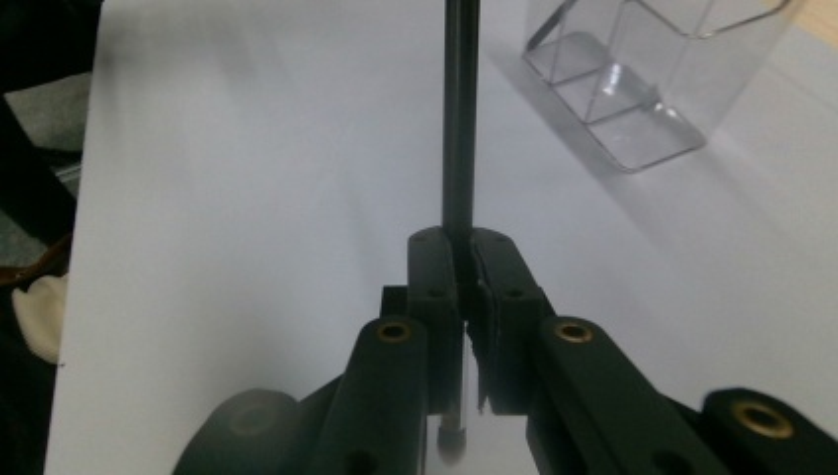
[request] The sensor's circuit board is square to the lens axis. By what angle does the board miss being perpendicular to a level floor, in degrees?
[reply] 58°
